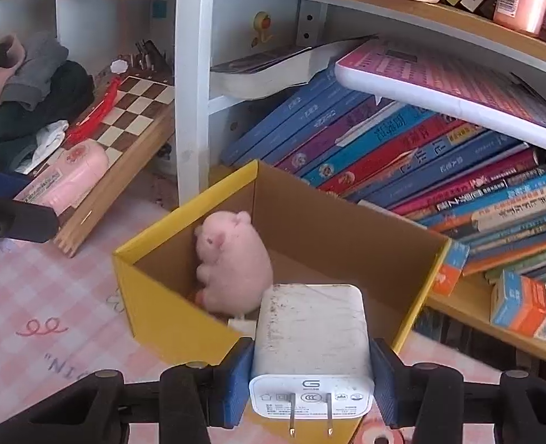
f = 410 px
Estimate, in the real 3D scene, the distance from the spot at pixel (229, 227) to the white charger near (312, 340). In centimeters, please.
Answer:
About 27.7 cm, straight-line.
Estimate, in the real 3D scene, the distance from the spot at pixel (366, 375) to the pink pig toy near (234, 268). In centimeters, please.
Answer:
About 28.9 cm, straight-line.
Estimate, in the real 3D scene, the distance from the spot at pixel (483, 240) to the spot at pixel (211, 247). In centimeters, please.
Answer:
About 31.0 cm, straight-line.
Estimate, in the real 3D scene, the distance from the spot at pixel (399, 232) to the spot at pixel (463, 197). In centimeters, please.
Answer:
About 9.1 cm, straight-line.
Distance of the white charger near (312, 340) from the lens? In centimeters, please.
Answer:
That's 13.2 cm.
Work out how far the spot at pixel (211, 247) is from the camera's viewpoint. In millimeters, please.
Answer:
403 mm from the camera.
